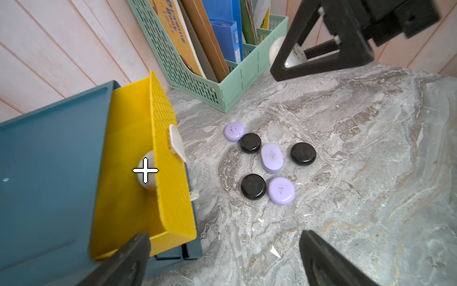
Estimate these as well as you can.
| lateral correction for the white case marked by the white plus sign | left |
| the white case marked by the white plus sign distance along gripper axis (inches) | 3.2 |
